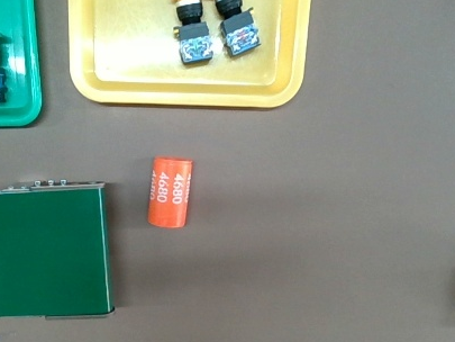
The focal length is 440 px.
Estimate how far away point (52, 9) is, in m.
0.50
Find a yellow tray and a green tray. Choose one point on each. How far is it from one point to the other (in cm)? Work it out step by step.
Yellow tray: pixel (125, 60), depth ≈ 51.4 cm
Green tray: pixel (15, 251), depth ≈ 50.0 cm
Offset across the image ≈ 25.8 cm
Depth offset = 51.4 − 50.0 = 1.4 cm
Total distance = √(offset across the image² + depth offset²) = √(25.8² + 1.4²) = 25.8 cm
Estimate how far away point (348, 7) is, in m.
0.50
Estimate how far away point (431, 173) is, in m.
0.54
